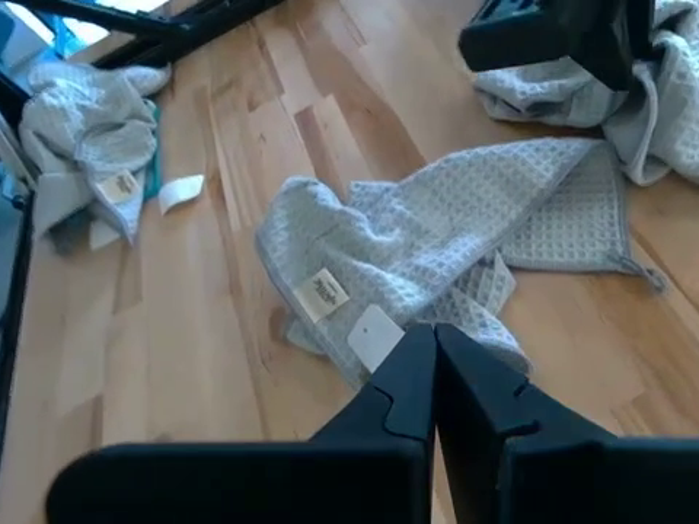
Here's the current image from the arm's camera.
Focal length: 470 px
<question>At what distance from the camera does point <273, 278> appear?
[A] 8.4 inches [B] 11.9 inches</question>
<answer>B</answer>
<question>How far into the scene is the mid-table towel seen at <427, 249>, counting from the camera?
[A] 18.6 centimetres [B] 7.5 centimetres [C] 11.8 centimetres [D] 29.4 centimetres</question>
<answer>D</answer>
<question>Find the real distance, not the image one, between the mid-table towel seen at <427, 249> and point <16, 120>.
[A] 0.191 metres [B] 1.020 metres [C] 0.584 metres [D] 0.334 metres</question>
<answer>C</answer>
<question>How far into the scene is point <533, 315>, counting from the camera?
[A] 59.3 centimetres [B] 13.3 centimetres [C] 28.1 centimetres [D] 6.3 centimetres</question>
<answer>C</answer>
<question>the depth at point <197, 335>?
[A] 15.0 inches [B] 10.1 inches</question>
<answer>A</answer>
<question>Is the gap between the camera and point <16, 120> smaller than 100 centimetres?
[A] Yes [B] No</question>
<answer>A</answer>
